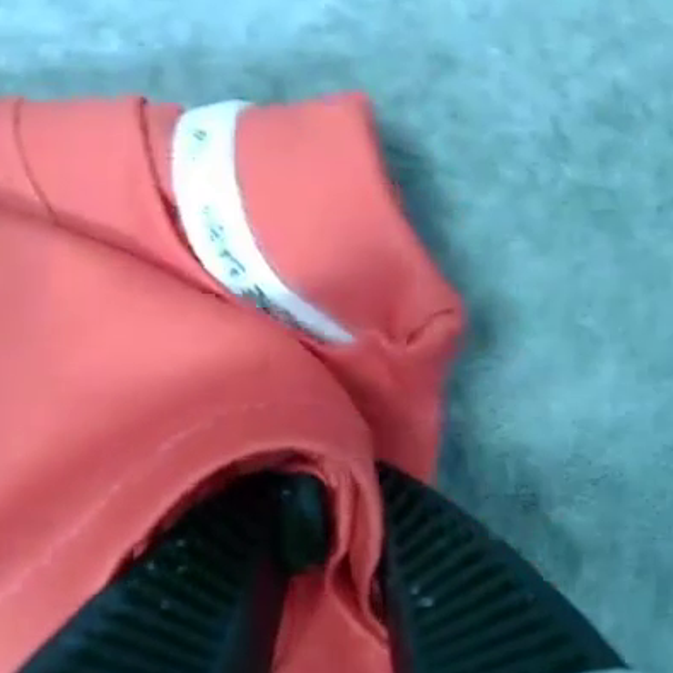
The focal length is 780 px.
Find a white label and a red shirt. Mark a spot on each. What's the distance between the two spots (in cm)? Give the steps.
White label: at (228, 221), depth ≈ 11.5 cm
Red shirt: at (57, 332), depth ≈ 12.0 cm
Gap in the image plane ≈ 3.2 cm
Depth gap = 12.0 − 11.5 = 0.5 cm
Straight-line distance = √(gap in the image plane² + depth gap²) = √(3.2² + 0.5²) = 3.2 cm
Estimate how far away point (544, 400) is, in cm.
15.5
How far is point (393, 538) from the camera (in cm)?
10.8
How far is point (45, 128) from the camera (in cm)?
11.6
